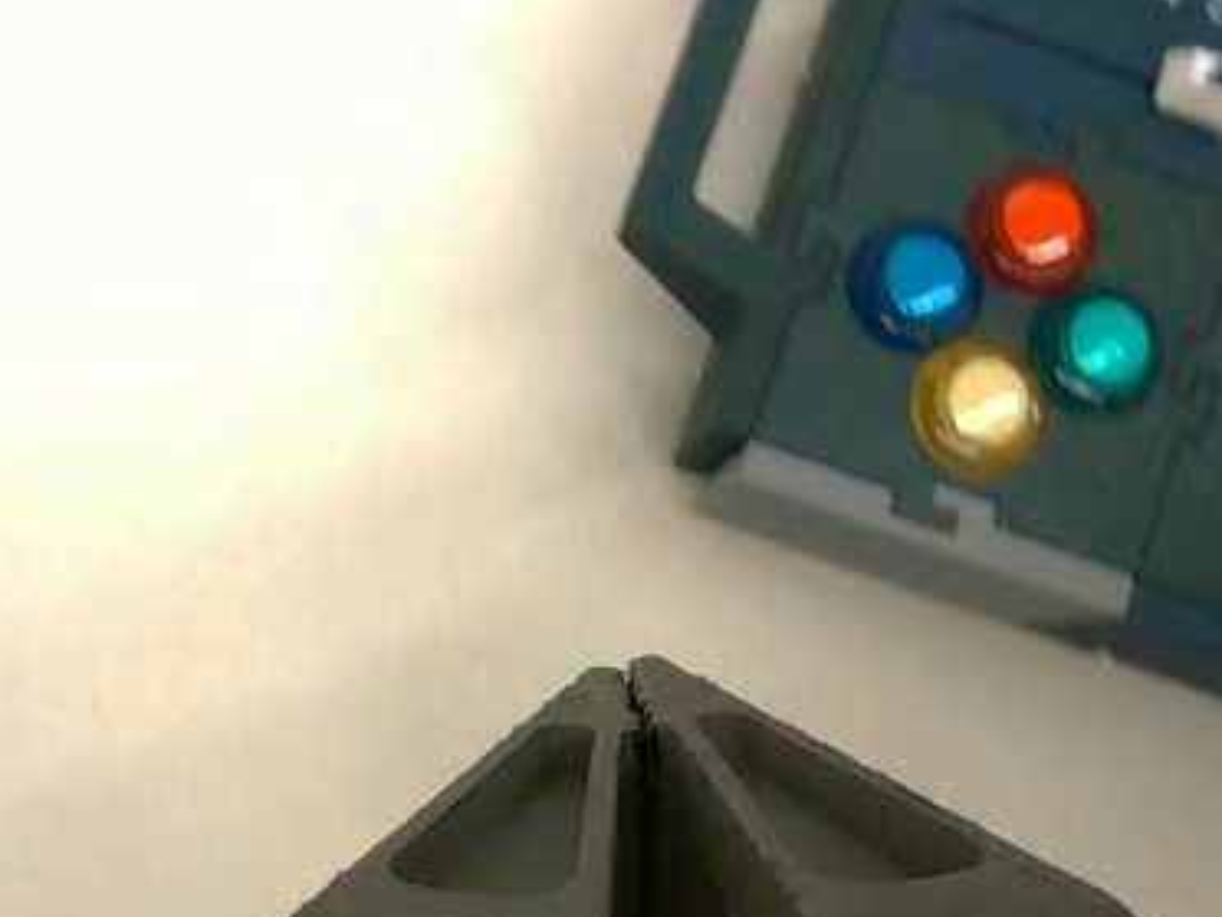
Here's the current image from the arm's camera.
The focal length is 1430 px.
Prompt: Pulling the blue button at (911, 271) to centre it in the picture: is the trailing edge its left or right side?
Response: Right

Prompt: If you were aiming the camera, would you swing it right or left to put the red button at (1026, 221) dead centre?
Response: Right

